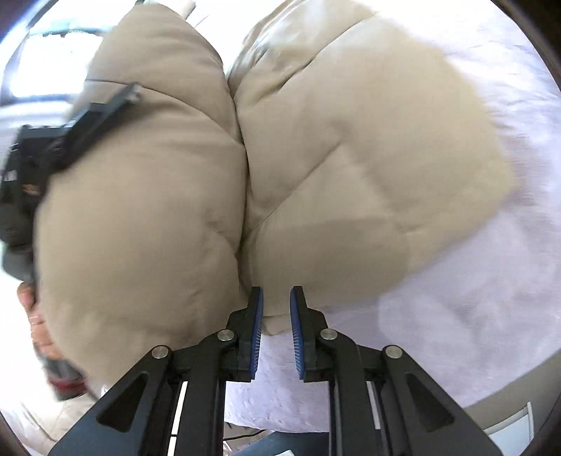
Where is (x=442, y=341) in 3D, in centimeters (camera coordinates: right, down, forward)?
(9.9, 6.1, 8.9)

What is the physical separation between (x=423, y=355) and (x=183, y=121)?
0.219m

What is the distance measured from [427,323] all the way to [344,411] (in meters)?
0.090

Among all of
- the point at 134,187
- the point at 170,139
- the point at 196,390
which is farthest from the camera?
the point at 170,139

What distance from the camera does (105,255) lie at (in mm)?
78

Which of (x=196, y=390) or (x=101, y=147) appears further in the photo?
(x=101, y=147)

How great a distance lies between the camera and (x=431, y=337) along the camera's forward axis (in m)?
0.094

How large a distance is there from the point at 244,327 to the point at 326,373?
37 mm

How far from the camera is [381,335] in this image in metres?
0.115

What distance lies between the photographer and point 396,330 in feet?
0.357

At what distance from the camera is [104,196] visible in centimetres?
8.5

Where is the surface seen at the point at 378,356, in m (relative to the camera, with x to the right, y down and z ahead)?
(0.036, 0.042, 0.063)

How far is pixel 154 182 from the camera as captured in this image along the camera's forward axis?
0.350 feet

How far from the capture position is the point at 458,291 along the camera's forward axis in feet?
0.283

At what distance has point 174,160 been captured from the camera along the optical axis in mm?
119

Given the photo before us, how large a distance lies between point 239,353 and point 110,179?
10.8cm

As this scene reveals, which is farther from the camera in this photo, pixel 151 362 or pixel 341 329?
pixel 341 329

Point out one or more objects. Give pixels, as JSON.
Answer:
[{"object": "white textured bedspread", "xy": [491, 298]}]
